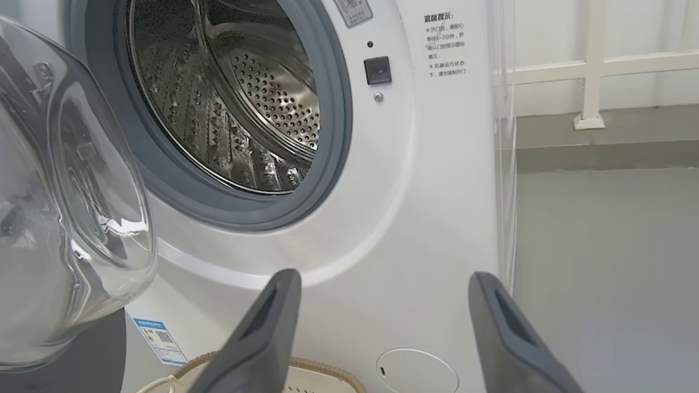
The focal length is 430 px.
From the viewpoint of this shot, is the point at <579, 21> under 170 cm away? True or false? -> True
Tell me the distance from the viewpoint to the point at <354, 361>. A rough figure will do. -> Looks like 54 cm.
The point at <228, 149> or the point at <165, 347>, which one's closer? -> It's the point at <228, 149>.
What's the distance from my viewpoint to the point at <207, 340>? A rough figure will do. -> Close to 63 cm.
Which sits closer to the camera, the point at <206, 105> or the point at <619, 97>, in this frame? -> The point at <206, 105> is nearer.
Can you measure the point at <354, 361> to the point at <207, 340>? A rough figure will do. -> About 24 cm apart.
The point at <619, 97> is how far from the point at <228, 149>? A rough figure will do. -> About 104 cm, straight-line.
